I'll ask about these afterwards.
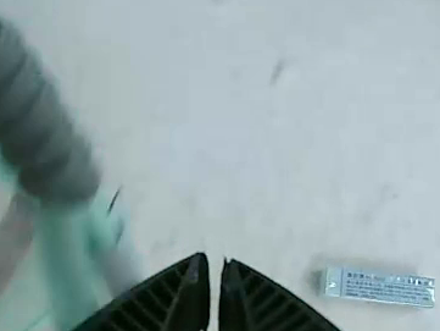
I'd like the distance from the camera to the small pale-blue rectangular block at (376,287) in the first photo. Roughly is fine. 303 millimetres
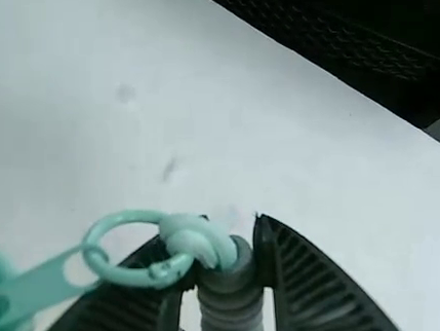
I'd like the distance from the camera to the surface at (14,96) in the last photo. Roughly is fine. 304 millimetres
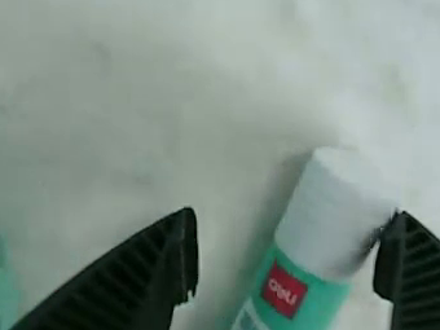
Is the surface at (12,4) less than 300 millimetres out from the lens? yes
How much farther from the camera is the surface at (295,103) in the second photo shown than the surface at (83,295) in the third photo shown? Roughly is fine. 254 millimetres
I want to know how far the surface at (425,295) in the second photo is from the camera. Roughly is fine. 327 millimetres
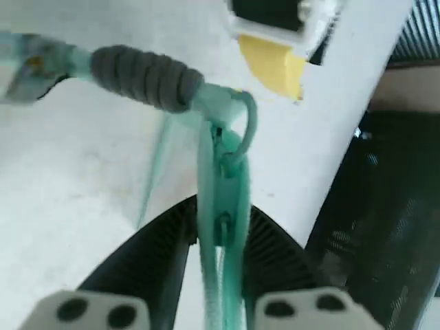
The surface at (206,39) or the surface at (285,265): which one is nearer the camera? the surface at (285,265)
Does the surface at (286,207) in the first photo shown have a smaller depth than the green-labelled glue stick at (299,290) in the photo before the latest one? no
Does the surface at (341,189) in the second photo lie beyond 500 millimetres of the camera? no
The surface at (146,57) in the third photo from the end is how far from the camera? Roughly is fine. 337 millimetres
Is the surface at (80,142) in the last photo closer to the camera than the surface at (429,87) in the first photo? yes
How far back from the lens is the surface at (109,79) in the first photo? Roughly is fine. 335 millimetres
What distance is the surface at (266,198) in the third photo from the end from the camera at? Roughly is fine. 323 millimetres
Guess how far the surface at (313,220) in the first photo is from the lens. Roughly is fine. 317 millimetres
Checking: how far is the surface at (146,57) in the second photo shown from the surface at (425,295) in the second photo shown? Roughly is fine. 264 millimetres
